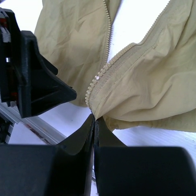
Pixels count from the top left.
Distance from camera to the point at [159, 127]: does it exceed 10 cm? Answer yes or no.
yes

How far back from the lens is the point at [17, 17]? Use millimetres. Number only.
412

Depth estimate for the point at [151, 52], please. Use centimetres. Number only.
17.2

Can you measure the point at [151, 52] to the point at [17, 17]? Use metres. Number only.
0.388

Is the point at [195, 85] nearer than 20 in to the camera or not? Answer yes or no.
yes

